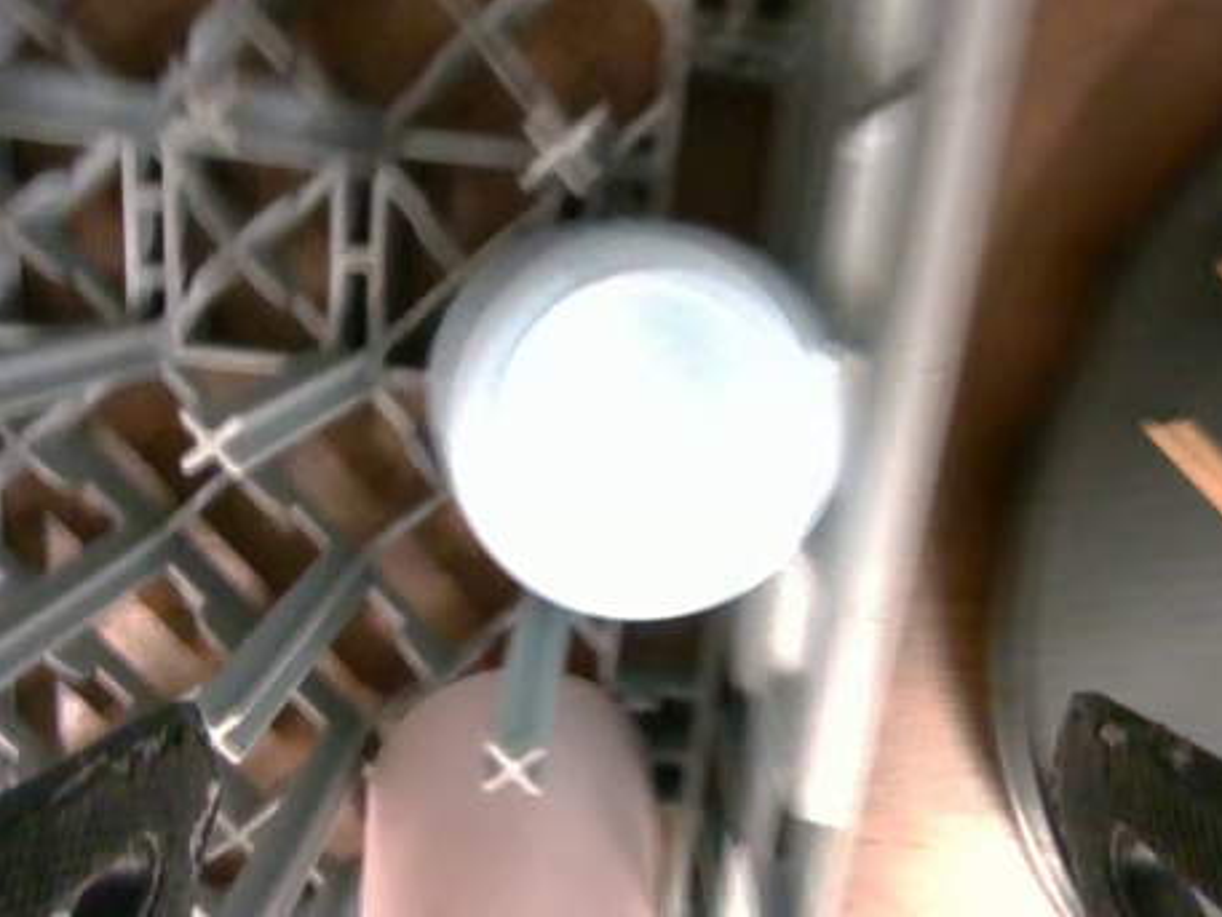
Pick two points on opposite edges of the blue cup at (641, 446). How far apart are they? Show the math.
Real size ≈ 6.0 cm
Opposite edges: (627, 220), (652, 617)
Apparent size = √((652 - 627)² + (617 - 220)²) = 398 px
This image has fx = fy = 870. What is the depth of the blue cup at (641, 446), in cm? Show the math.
Depth = focal length · real size / apparent size = 870 · 6.0 / 398 = 13.1 cm
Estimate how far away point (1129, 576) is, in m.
0.241
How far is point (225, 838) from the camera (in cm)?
24.0
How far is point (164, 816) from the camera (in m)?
0.085
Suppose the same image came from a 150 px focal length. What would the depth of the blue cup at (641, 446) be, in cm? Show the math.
Depth = focal length · real size / apparent size = 150 · 6.0 / 398 = 2.3 cm
